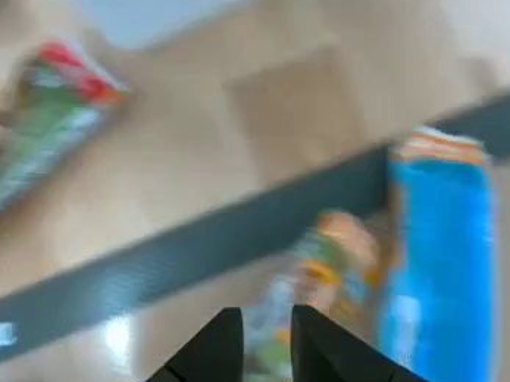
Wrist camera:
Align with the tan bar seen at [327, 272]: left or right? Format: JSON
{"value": "right"}
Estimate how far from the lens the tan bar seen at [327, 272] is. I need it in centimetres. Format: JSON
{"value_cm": 15.7}
